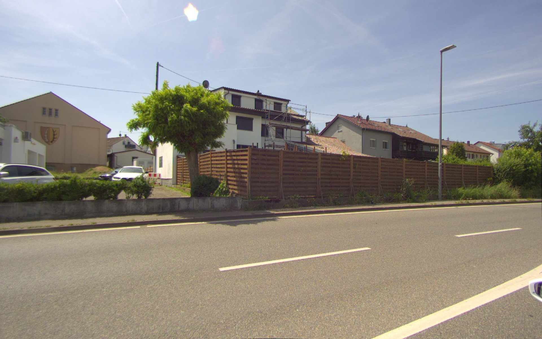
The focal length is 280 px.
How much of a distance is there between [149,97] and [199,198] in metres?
3.68

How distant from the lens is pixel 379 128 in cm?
4027

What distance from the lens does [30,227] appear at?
20.8 ft

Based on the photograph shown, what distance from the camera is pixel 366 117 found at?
42.3 m

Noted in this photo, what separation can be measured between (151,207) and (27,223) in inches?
116

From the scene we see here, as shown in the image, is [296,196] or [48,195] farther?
[296,196]

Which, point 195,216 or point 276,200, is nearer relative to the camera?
point 195,216

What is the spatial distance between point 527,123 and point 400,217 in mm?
24731

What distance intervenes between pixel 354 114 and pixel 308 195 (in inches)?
1458

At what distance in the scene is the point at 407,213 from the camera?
1009cm

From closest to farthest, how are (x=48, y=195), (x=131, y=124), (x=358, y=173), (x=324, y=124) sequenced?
(x=48, y=195) < (x=131, y=124) < (x=358, y=173) < (x=324, y=124)

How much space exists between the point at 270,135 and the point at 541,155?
2270 cm

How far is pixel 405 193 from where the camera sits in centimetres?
1414

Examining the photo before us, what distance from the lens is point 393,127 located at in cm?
4439

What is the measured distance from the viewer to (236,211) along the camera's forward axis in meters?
9.05

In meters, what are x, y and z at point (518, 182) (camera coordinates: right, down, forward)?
(17.24, 0.75, 19.51)

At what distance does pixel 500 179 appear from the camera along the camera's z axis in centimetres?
1832

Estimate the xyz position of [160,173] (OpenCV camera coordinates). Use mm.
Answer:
(-9260, 147, 22940)

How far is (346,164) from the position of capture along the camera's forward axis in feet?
41.3

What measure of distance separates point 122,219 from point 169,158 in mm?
13219

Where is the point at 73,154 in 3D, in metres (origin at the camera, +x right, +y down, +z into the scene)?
(-32.61, -2.64, 45.41)

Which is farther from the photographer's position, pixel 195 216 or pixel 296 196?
pixel 296 196

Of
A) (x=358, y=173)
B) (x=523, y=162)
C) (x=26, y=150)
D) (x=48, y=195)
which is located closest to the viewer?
(x=48, y=195)
